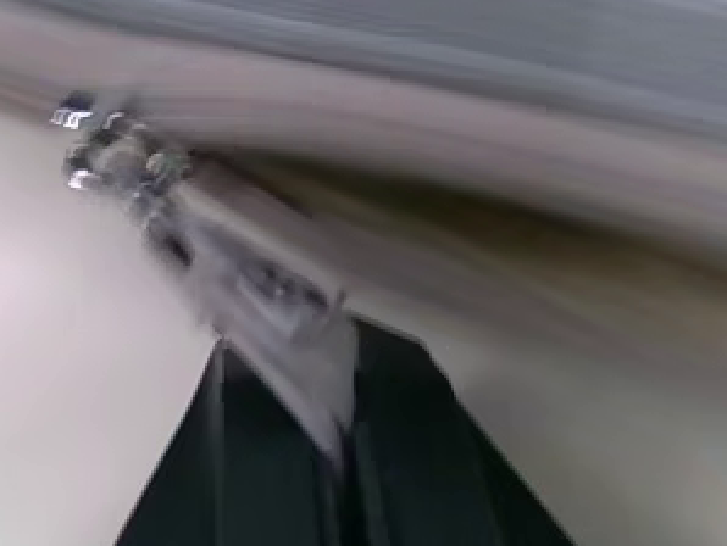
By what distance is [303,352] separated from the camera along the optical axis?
7.5cm

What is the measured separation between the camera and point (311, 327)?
76 millimetres

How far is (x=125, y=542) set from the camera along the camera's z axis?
6.3cm

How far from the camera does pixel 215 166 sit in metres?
0.079

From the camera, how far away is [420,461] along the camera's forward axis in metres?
0.069

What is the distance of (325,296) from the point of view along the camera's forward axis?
78 millimetres

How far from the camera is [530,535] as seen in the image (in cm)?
6.7

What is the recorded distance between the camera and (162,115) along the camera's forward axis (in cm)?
7.7

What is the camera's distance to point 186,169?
0.075 m
